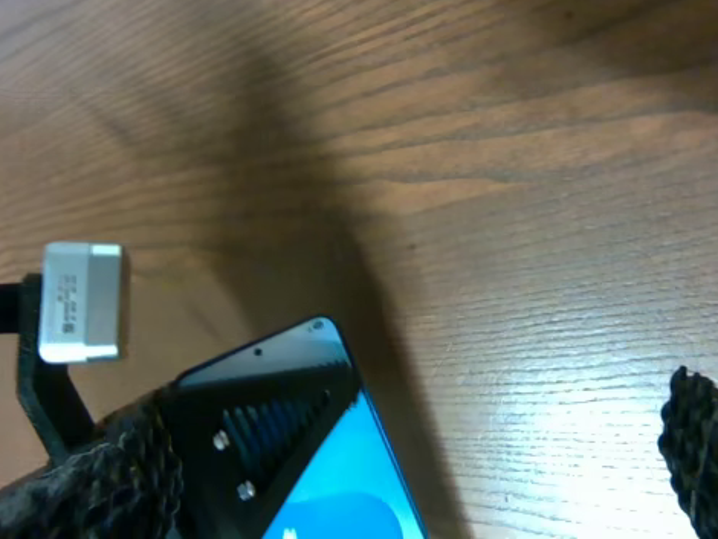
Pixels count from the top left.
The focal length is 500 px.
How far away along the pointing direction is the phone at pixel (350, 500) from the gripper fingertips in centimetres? 8.8 centimetres.
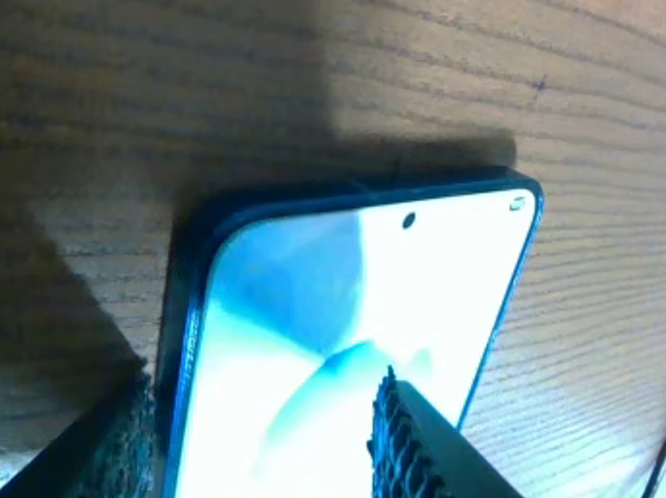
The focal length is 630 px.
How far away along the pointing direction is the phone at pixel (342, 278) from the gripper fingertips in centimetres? 1.1 centimetres.
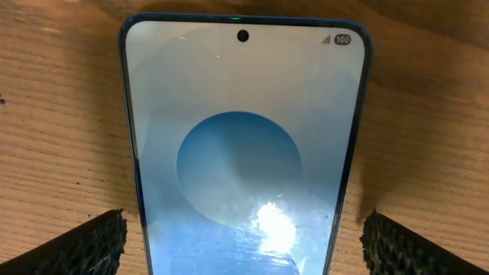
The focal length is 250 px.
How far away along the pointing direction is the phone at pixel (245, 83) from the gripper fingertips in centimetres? 0.5 centimetres.
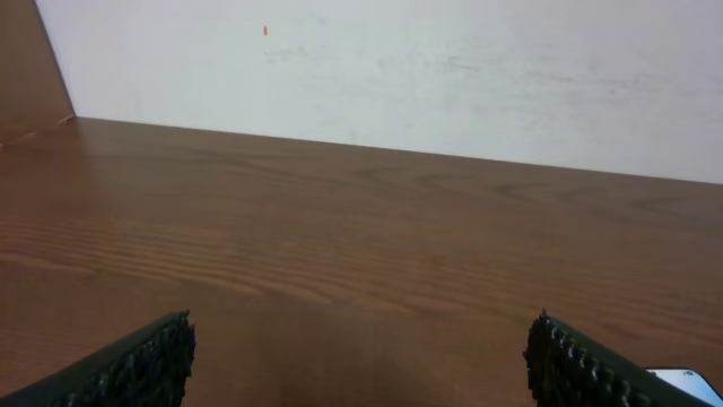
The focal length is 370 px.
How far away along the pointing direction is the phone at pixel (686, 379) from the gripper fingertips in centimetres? 11.4 centimetres.
